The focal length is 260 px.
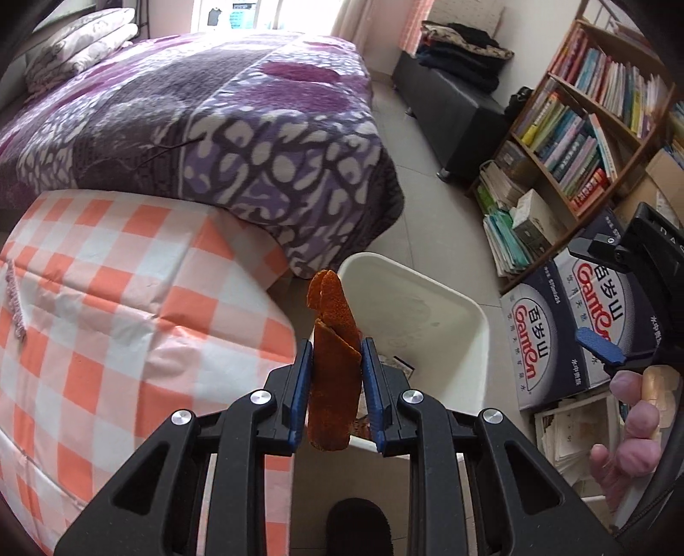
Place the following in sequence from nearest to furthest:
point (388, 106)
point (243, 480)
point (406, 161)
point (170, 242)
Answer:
point (243, 480) < point (170, 242) < point (406, 161) < point (388, 106)

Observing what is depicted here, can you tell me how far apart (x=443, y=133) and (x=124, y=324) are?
1.182 metres

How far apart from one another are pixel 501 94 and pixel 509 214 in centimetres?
91.6

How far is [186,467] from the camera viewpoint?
0.045 m

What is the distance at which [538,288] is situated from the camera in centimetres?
56.6

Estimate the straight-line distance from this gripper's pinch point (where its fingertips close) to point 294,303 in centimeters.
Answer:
42.6

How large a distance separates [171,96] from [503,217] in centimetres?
93.1

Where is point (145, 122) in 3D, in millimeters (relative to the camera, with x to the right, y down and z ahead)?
(-284, -239, 259)

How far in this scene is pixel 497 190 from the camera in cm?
77.1

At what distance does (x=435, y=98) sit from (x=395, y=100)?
26.47 inches

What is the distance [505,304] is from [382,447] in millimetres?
813

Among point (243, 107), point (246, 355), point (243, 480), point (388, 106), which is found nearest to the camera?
point (243, 480)

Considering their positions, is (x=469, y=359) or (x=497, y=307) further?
(x=497, y=307)

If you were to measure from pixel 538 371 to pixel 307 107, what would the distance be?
77.9cm

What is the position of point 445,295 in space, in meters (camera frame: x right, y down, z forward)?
(0.147, 0.016, 0.335)

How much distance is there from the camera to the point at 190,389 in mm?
198

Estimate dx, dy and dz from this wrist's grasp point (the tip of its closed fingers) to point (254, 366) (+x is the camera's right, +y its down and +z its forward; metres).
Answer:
(-0.080, 0.046, 0.107)

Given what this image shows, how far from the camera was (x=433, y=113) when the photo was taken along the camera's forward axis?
0.988 meters

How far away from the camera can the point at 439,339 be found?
1.308 ft

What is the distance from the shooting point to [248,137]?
294 millimetres

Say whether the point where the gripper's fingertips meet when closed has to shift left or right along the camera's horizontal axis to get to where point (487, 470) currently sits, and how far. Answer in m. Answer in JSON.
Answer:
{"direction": "right", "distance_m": 0.038}

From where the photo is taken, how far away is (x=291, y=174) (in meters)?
0.319

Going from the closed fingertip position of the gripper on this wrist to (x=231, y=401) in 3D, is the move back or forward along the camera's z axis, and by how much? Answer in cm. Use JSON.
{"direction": "forward", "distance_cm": 7.6}

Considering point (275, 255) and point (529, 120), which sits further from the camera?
point (529, 120)

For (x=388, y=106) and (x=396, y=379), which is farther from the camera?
(x=388, y=106)

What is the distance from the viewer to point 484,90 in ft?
3.319

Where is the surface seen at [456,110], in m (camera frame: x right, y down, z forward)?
(0.472, -0.677, 0.794)
